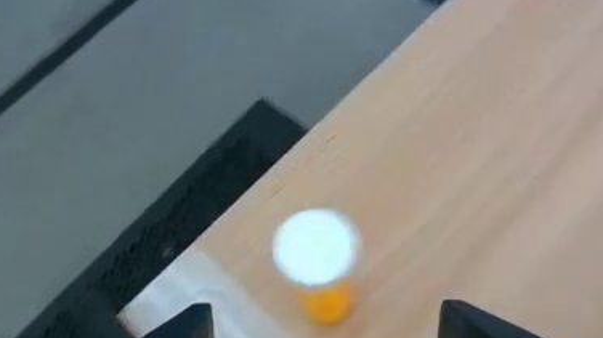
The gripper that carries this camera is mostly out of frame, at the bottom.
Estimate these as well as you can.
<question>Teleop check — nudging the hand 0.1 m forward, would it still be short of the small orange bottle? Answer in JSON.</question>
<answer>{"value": false}</answer>
